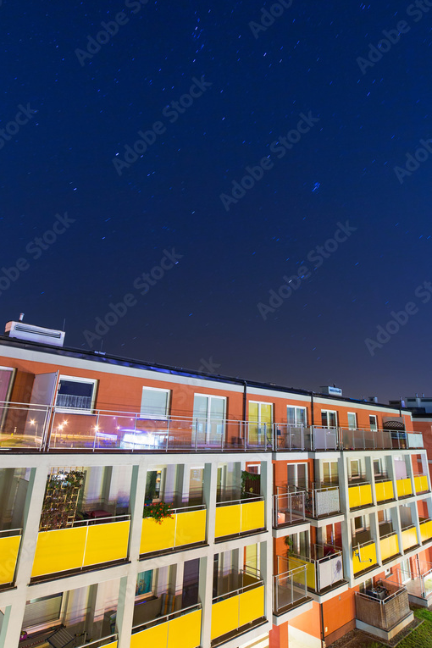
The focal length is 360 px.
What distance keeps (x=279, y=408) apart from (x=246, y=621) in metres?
8.02

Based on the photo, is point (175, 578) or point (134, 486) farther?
point (175, 578)

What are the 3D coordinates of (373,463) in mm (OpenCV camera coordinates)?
(10003, 8943, 24088)

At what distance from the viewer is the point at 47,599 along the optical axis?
9494mm

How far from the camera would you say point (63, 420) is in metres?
9.00

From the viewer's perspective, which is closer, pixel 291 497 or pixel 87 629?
pixel 87 629

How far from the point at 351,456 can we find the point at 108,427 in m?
13.3

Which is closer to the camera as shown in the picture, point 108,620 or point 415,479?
point 108,620

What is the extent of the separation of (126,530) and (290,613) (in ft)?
27.3

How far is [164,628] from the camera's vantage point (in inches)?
390

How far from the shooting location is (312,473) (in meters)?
18.4

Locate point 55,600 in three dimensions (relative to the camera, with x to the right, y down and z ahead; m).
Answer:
(-4.11, 7.05, 9.63)

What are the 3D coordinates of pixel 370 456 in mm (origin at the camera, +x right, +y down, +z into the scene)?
(7914, 6884, 19451)

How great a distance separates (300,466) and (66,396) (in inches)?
479

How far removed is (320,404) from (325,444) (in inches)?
149

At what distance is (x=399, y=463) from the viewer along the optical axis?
76.0 feet

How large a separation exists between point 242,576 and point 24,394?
9.99 m

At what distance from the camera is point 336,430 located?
17.8m

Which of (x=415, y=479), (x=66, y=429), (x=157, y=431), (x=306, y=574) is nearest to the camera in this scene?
(x=66, y=429)

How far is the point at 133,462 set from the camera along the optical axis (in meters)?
9.51

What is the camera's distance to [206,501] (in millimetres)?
11308

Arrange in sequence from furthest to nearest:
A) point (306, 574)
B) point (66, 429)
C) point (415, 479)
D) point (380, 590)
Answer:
1. point (415, 479)
2. point (380, 590)
3. point (306, 574)
4. point (66, 429)

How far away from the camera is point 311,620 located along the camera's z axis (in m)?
18.5
